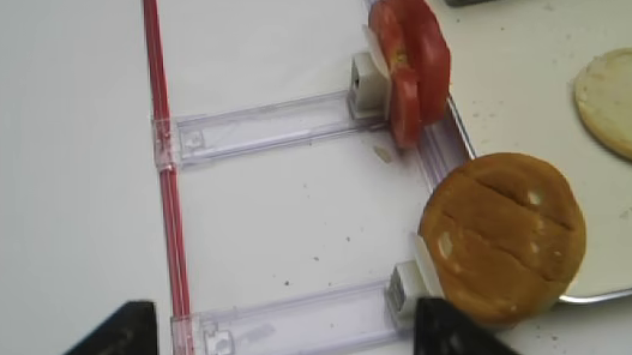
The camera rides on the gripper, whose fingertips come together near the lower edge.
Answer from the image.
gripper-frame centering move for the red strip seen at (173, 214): Left by 3 inches / down by 3 inches.
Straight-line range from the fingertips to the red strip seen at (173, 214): 10 inches.
